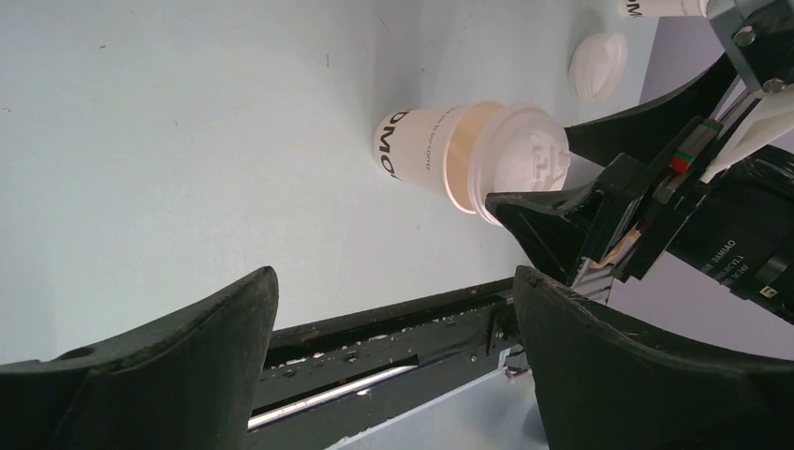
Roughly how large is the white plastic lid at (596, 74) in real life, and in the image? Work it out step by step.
Real size ≈ 8.9 cm
Edge pixels: (592, 101), (603, 33)
Apparent size = √((603 − 592)² + (101 − 33)²) = 69 px
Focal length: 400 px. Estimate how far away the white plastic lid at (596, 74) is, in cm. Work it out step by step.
Distance = focal length × real size / apparent size = 400 × 8.9 / 69 = 51.6 cm
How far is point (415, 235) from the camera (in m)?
0.45
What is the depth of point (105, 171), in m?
0.26
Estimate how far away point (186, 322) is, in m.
0.09
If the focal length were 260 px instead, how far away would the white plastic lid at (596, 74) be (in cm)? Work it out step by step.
Distance = focal length × real size / apparent size = 260 × 8.9 / 69 = 33.5 cm
